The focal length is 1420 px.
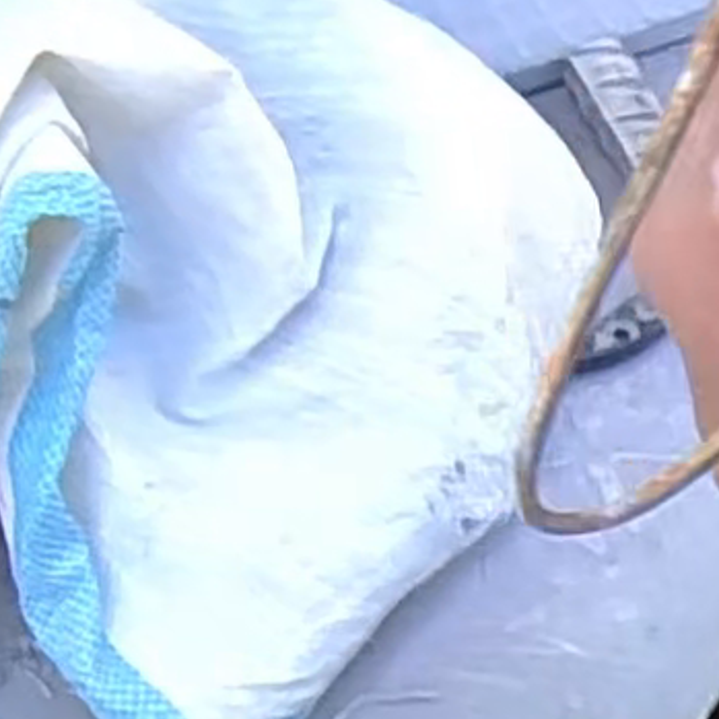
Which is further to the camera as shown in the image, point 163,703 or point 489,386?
point 489,386

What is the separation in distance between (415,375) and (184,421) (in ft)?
0.295

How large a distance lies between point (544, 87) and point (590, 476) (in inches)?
7.93

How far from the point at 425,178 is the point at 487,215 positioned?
0.104 ft

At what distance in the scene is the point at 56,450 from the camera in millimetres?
472

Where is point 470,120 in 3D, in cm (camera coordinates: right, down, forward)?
(4.4, -9.6, 58.4)

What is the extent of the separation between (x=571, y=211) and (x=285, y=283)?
0.147 metres

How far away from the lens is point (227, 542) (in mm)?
496

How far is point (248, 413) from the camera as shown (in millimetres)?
542

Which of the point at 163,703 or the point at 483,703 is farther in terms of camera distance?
the point at 483,703

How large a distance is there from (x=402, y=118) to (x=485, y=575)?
18.5 cm

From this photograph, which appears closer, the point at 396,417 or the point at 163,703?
the point at 163,703

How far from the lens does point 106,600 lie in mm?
502

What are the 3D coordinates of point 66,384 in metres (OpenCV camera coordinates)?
(-0.099, 0.008, 0.475)

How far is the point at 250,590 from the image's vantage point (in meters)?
0.495

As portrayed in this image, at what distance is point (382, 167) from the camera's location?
564 mm

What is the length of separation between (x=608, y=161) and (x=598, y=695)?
251 mm

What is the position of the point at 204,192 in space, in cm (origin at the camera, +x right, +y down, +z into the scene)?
(-5.8, -6.2, 53.3)

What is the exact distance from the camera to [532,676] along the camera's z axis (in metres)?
0.552

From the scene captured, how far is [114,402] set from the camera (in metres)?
0.538

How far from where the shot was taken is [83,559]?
1.621ft
